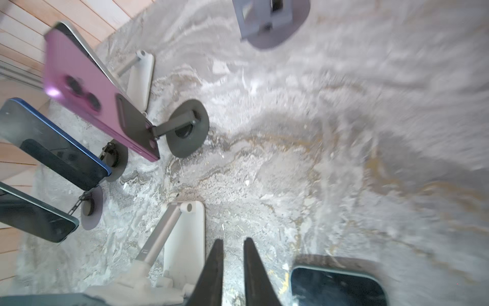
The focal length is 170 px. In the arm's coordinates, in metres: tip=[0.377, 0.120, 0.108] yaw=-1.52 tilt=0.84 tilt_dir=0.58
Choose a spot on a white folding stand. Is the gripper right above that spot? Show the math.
White folding stand: at (187, 252)
Spot straight below the gripper: (277, 221)
Offset right in the image ≈ -0.117 m
Offset up in the image ≈ -0.041 m
Image right, in the arm's axes = (cos(yaw), sin(yaw)) = (cos(-1.52), sin(-1.52)) = (0.051, -0.999)
Image up, in the arm's axes = (-sin(yaw), cos(yaw)) = (0.999, 0.051)
Move = offset right · image right + offset up · image up = -0.117 · (0.051, -0.999) + (-0.041) · (0.999, 0.051) = (-0.047, 0.115) m
Target = tip + move = (0.377, 0.120) + (-0.047, 0.115) = (0.330, 0.235) m
Distance to move = √((-0.047)² + 0.115²) = 0.124 m
Lined up (within 0.02 m)? 0.124 ≥ 0.02, so no
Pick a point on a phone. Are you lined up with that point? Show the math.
Phone: at (43, 140)
Spot straight below the gripper: (277, 221)
Offset right in the image ≈ -0.303 m
Offset up in the image ≈ 0.099 m
Image right, in the arm's axes = (cos(yaw), sin(yaw)) = (cos(-1.52), sin(-1.52)) = (0.051, -0.999)
Image up, in the arm's axes = (-sin(yaw), cos(yaw)) = (0.999, 0.051)
Move = offset right · image right + offset up · image up = -0.303 · (0.051, -0.999) + 0.099 · (0.999, 0.051) = (0.083, 0.308) m
Target = tip + move = (0.377, 0.120) + (0.083, 0.308) = (0.460, 0.428) m
Distance to move = √(0.083² + 0.308²) = 0.319 m
Lined up (within 0.02 m)? 0.319 ≥ 0.02, so no
